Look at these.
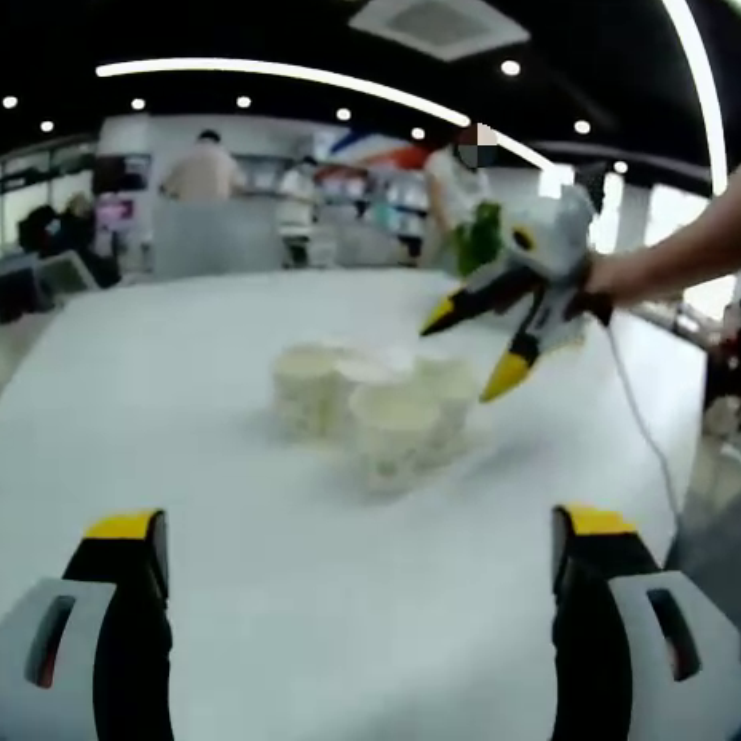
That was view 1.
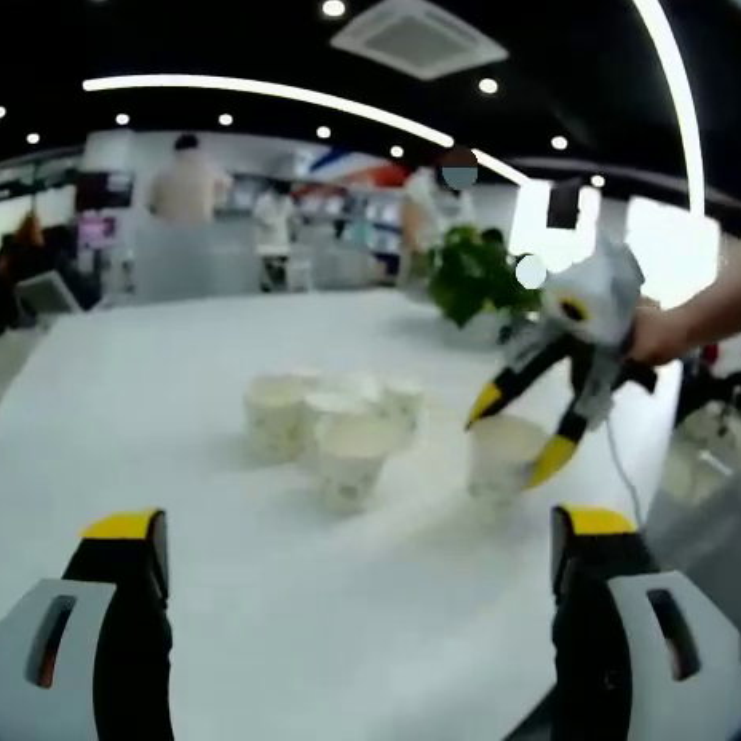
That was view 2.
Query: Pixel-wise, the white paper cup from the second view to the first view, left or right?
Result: Right.
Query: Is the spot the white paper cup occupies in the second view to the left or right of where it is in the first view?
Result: Left.
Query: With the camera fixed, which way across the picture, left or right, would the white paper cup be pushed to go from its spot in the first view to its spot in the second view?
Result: Left.
